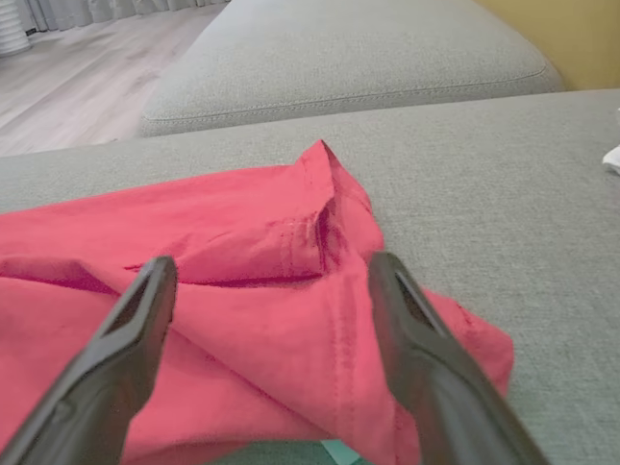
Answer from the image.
Which has the lower depth value, the spot at [115, 122] or the spot at [112, 282]?
the spot at [112, 282]
Estimate the true distance between the cushion located at [367, 34] and the spot at [273, 4]. No need to be exact. Don't use digits.
fifteen inches
closer one? the spot at [502, 427] / the spot at [12, 42]
the spot at [502, 427]
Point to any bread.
bread not found
